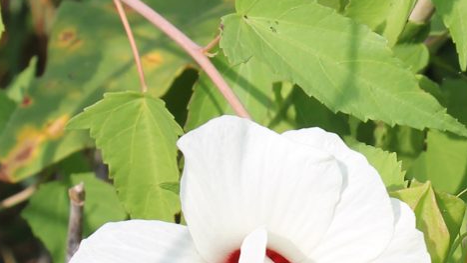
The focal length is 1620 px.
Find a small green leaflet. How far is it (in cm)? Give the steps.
Location: (328, 57)
Endpoints: (237, 8), (463, 131)
Size in pixels = √((463 − 237)² + (131 − 8)²) = 257 px
True size ≈ 10.2 cm
Distance = focal length × true size / size in pixels = 1620 × 10.2 / 257 = 64.3 cm
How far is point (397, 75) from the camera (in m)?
0.642
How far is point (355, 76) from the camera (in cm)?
64.3
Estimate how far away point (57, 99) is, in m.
0.835
